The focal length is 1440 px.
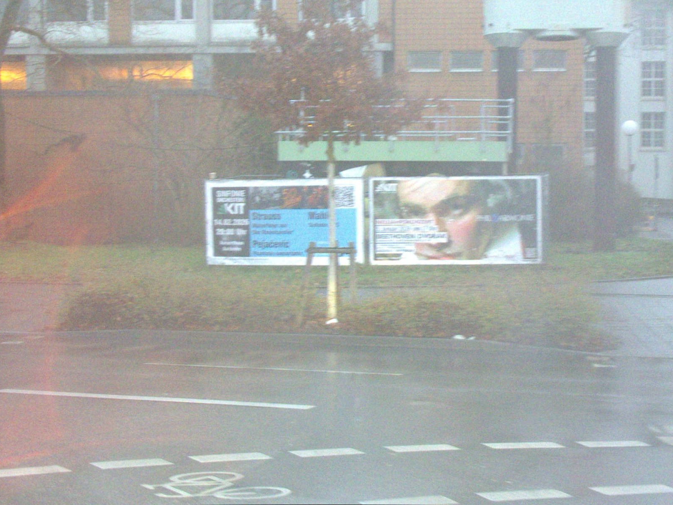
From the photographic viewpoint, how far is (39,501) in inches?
324

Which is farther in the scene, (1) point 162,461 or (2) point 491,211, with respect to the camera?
(2) point 491,211

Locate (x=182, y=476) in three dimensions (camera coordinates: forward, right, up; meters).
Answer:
(9.09, -0.97, -1.40)

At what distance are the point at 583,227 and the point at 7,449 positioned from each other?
3200 centimetres

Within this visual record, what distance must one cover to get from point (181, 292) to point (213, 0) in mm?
38908

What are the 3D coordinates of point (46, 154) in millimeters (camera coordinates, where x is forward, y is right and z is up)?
(44967, -9064, 3045)

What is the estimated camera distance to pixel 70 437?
34.6ft

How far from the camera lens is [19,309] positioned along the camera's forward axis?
23.7m

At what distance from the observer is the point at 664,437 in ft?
33.4

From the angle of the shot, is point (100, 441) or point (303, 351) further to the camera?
point (303, 351)

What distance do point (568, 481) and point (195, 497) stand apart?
239 cm

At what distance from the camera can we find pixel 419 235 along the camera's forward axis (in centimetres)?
2870

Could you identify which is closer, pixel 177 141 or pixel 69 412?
pixel 69 412

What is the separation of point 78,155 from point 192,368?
26122 mm

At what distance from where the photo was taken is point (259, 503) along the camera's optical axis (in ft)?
26.8

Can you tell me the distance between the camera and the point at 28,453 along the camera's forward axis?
32.2ft

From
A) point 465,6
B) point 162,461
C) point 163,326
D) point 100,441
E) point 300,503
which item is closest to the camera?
point 300,503

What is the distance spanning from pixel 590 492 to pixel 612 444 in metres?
1.96

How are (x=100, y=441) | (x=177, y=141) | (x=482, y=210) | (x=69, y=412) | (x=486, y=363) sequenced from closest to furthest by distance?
(x=100, y=441) → (x=69, y=412) → (x=486, y=363) → (x=482, y=210) → (x=177, y=141)

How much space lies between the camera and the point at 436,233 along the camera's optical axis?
28751mm

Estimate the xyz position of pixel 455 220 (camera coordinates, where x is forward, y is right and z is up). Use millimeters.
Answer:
(28730, 2367, 638)

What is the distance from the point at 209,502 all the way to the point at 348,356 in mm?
11056

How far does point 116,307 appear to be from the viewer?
2040 cm
